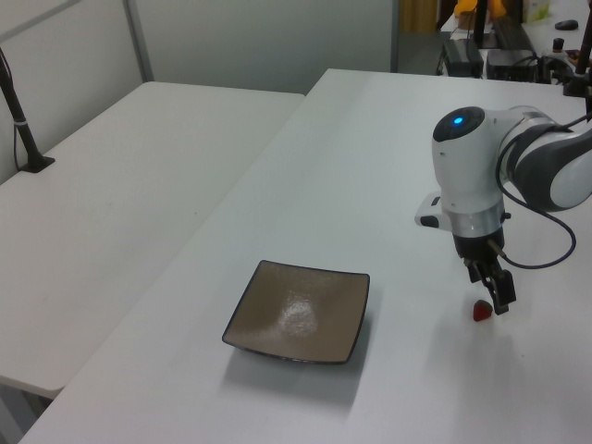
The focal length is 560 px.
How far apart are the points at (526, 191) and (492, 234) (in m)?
0.14
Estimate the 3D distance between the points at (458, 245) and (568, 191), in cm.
21.6
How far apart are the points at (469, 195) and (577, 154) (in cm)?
15.1
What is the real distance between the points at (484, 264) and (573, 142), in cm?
25.1
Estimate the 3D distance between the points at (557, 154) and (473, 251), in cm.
21.9
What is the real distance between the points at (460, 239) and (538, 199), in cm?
16.6
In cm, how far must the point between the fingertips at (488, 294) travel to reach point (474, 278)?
4.2
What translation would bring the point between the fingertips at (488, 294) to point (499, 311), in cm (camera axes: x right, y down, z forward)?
0.0, 2.0, -5.2
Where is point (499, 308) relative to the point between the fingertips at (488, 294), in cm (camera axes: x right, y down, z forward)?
-0.1, 1.5, -5.7
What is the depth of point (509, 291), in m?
0.87
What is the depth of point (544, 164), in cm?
70.2
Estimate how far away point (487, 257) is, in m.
0.87
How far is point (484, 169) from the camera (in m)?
0.77
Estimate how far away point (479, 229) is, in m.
0.83
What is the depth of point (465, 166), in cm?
76.4
